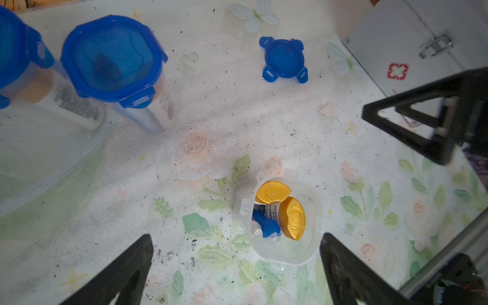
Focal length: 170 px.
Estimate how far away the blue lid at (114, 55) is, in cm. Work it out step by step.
Physical span ~ 8.7 cm
Edges: (103, 101), (124, 16)
Span in the image = sqrt((124 - 103)**2 + (101 - 16)**2) = 88 px
Depth = focal length * physical span / span in the image = 170 * 8.7 / 88 = 16.8 cm
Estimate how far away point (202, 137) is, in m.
0.309
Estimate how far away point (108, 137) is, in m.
0.282
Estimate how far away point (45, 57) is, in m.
0.167
